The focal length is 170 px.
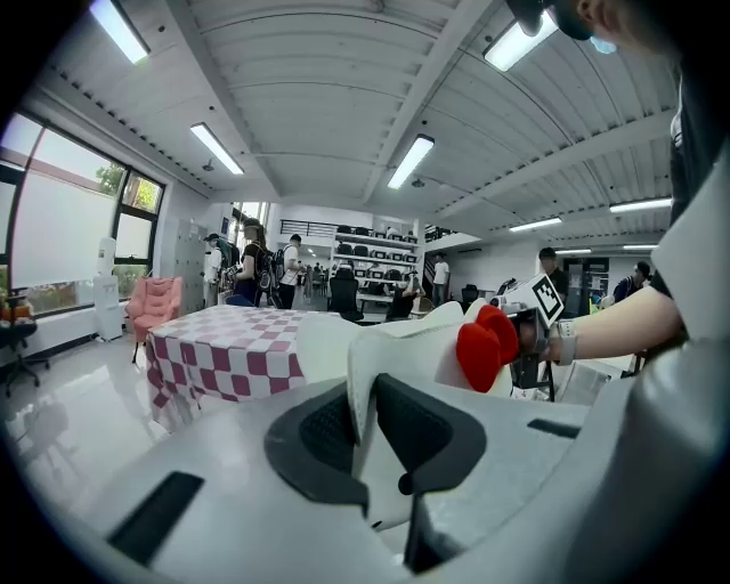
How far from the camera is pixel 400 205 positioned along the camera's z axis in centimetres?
403.5

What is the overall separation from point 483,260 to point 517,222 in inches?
72.96

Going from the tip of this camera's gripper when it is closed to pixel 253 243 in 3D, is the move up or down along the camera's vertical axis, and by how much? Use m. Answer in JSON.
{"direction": "up", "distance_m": 0.536}

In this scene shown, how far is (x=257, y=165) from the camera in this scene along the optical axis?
7.075 ft

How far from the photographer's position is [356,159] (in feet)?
7.800

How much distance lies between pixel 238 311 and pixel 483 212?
4.879 m

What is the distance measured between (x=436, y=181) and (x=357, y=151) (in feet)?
4.349

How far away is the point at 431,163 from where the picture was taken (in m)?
2.236

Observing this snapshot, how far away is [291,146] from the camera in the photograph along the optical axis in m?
2.020

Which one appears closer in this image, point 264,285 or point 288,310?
point 288,310

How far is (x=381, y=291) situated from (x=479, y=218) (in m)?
3.345

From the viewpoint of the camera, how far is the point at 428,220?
13.699 ft

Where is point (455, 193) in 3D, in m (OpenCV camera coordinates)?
(1.805, -1.998, 3.001)

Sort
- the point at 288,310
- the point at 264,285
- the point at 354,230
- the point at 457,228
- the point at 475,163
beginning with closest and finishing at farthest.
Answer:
the point at 288,310, the point at 264,285, the point at 475,163, the point at 354,230, the point at 457,228

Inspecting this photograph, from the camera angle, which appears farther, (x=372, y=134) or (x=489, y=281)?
(x=489, y=281)

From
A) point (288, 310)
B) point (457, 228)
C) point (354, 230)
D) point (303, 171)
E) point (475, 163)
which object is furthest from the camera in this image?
point (457, 228)

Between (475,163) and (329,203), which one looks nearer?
(475,163)

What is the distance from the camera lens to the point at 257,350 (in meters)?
0.475

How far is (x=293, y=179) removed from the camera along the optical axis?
3029mm

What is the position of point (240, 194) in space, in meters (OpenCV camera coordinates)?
(-2.991, -2.295, 3.213)

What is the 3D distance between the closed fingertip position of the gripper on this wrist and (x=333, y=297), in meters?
2.867

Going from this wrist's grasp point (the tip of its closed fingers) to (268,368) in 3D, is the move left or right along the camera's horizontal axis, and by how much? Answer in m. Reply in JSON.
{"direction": "left", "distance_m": 0.325}

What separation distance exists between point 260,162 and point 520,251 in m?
6.964

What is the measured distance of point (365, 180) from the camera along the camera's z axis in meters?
3.048

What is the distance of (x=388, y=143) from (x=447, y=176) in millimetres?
1292

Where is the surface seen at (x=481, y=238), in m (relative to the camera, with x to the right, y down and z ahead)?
(3.507, -1.602, 4.571)

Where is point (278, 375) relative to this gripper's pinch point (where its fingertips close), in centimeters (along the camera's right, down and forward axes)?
(-29.6, 22.4, 38.6)
